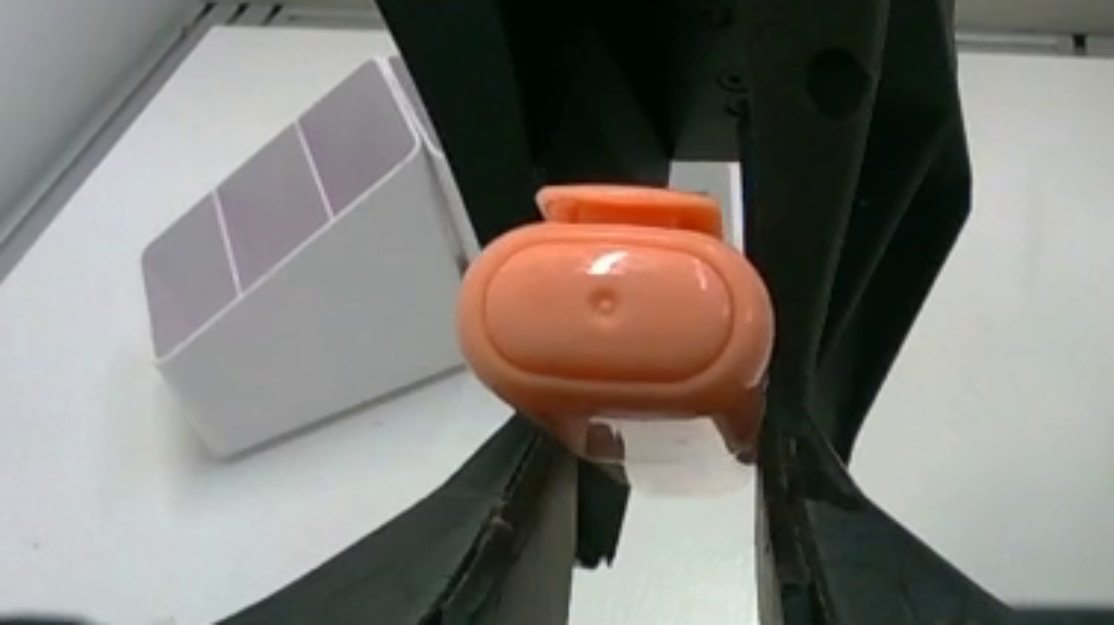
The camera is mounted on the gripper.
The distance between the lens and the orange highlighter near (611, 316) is 10.8cm.
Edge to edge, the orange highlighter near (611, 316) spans 2.9cm.
